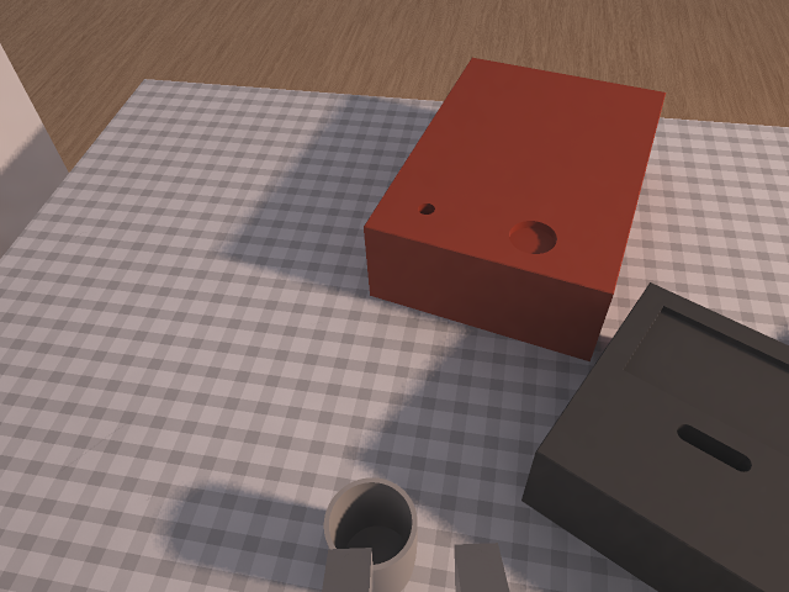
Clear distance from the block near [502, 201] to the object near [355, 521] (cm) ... 11.8
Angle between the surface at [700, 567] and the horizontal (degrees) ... 90
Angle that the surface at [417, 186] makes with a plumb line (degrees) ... 90
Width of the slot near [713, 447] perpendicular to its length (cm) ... 0.8
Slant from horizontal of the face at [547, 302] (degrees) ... 90
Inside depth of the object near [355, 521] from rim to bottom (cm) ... 4.1
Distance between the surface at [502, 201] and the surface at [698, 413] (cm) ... 14.1
